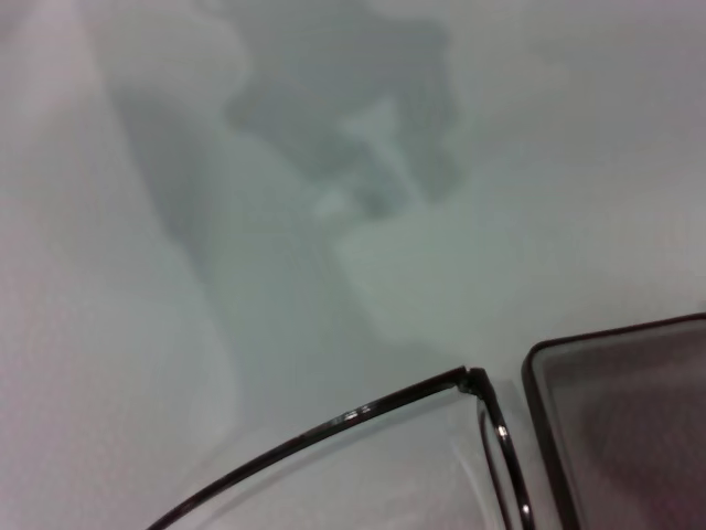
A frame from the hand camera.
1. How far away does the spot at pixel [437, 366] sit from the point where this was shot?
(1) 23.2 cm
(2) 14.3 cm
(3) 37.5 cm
(1) 23.2 cm
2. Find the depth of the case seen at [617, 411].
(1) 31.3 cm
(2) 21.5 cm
(2) 21.5 cm
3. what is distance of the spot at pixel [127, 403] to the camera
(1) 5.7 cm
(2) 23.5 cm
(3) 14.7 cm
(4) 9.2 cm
(2) 23.5 cm
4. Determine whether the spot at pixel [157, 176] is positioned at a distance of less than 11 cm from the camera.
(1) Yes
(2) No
(2) No
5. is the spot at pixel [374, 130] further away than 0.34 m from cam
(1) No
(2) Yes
(1) No
